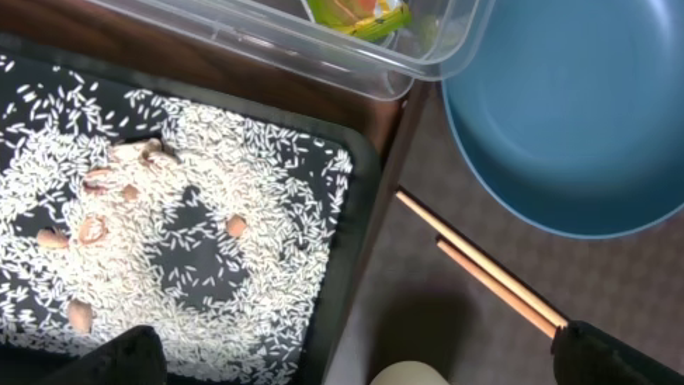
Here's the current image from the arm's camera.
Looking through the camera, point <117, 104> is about 26.5 centimeters away.
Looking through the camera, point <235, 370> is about 29.7 centimeters away.
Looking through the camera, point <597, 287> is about 32.6 centimeters away.
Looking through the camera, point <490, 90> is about 29.4 centimeters away.
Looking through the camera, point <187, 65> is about 27.0 centimeters away.
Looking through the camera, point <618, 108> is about 30.7 centimeters away.
